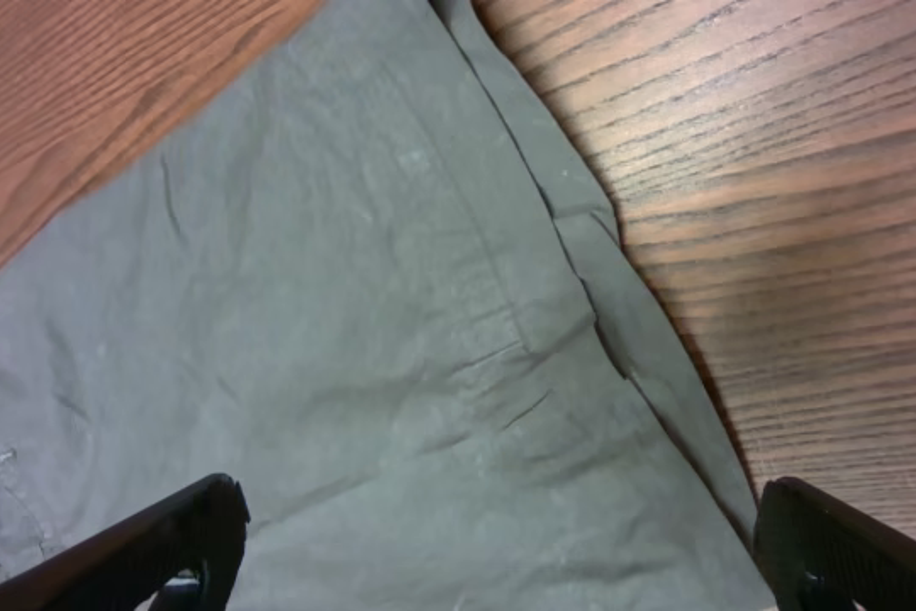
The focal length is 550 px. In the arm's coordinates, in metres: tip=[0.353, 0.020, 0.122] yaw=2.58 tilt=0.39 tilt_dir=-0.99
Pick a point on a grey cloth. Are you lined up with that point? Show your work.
Grey cloth: at (333, 313)
Going straight down, the gripper lands at: (622, 308)
Error right in the picture ≈ -0.139 m
Error up in the picture ≈ -0.018 m
Picture right, in the arm's axes = (cos(yaw), sin(yaw)) = (cos(2.58), sin(2.58)) = (-0.846, 0.533)
Picture up, in the arm's axes = (-sin(yaw), cos(yaw)) = (-0.533, -0.846)
Move = error right * picture right + error up * picture up = -0.139 * (-0.846, 0.533) + (-0.018) * (-0.533, -0.846) = (0.127, -0.059) m
Goal = tip + move = (0.353, 0.020) + (0.127, -0.059) = (0.480, -0.039) m
Distance to move = sqrt(0.127^2 + (-0.059)^2) = 0.140 m
Lined up (within 0.02 m)? 0.140 >= 0.02, so no
